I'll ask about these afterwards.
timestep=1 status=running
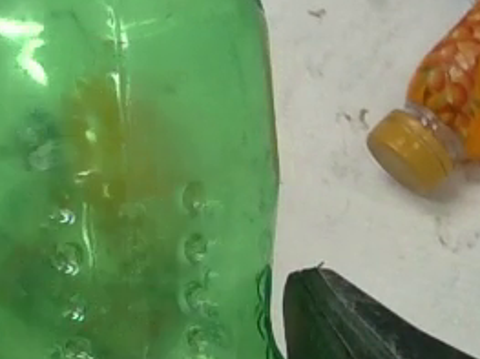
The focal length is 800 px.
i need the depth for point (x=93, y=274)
roughly 10.7 cm
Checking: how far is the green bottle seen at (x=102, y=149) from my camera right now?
roughly 10.6 cm
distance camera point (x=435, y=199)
roughly 40.7 cm
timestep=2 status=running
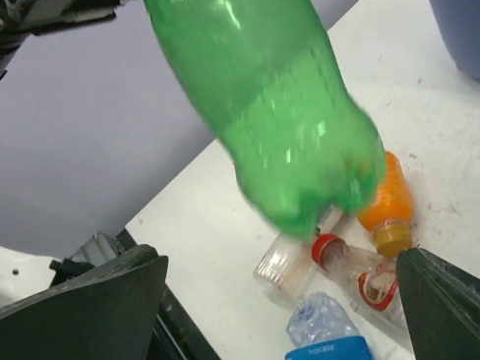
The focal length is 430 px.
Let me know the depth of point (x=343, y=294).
roughly 45.6 cm
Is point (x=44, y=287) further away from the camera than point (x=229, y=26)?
yes
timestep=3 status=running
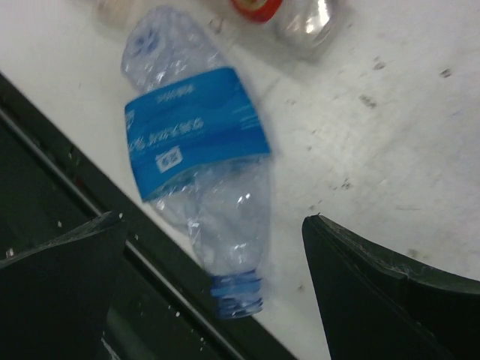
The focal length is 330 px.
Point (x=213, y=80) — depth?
roughly 20.6 cm
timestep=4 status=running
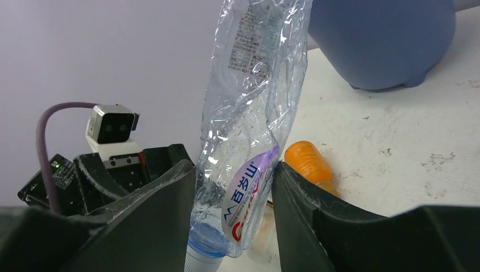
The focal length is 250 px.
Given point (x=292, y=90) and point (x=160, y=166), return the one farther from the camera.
point (x=160, y=166)
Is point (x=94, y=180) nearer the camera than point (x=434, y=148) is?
yes
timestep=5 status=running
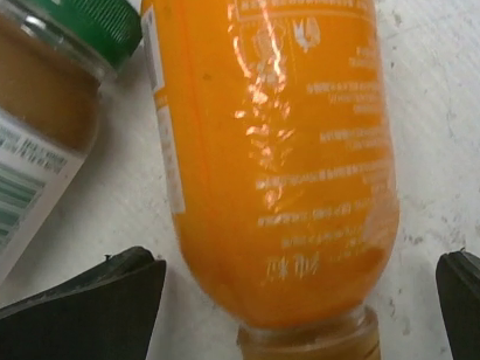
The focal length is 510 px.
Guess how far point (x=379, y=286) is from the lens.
roughly 16.7 cm
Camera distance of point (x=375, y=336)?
roughly 13.6 cm
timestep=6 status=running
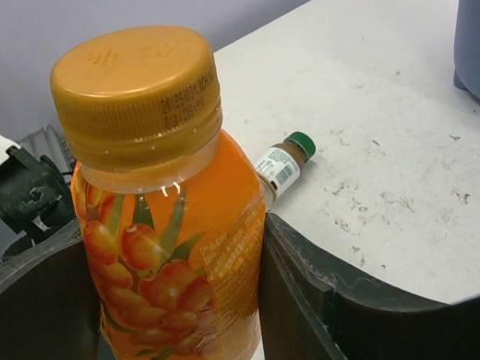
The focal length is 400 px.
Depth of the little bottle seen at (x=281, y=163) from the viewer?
roughly 49.8 cm
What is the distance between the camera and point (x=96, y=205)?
roughly 9.5 cm
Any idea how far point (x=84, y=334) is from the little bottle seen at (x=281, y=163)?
roughly 40.7 cm
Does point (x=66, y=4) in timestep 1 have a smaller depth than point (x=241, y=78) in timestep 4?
yes
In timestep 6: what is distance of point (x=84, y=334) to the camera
roughly 10.7 cm
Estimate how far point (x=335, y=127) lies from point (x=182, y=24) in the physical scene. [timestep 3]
roughly 11.9 cm
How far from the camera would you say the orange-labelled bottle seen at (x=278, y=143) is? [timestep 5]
roughly 11.3 cm
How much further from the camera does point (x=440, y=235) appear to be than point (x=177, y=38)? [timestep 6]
roughly 36.0 cm
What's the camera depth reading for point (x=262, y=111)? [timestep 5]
roughly 11.3 cm
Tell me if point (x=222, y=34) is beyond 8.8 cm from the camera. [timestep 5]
yes
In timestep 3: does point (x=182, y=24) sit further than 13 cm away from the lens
yes
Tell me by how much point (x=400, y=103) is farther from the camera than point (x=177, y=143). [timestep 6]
roughly 51.1 cm
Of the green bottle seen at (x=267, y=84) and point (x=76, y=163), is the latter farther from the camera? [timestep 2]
yes
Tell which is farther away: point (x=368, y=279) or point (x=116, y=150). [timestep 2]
point (x=116, y=150)
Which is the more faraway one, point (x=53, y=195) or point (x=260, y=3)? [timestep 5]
point (x=53, y=195)
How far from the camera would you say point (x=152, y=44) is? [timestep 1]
roughly 10.9 cm
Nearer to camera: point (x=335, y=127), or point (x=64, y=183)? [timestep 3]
point (x=335, y=127)
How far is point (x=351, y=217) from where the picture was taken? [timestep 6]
roughly 48.7 cm
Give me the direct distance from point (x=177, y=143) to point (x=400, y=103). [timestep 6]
roughly 57.3 cm
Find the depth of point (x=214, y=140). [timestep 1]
roughly 11.3 cm
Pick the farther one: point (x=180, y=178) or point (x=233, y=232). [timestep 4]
point (x=233, y=232)
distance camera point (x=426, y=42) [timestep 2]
roughly 67.5 cm
